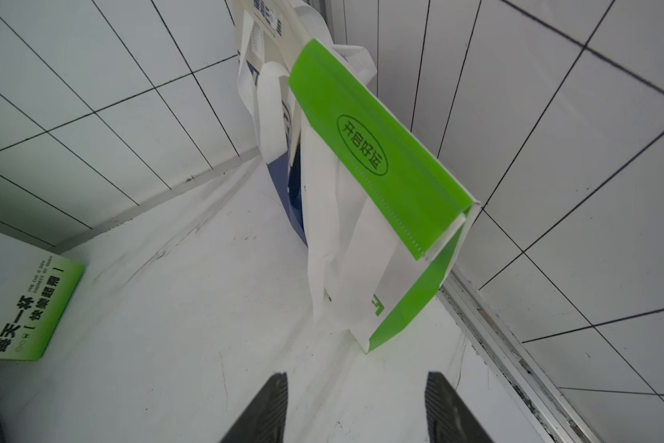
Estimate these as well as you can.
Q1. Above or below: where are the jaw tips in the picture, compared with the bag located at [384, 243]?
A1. Below

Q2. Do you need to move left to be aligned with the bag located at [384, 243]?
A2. Nope

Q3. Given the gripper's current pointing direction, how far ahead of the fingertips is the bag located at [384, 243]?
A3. About 5.4 cm

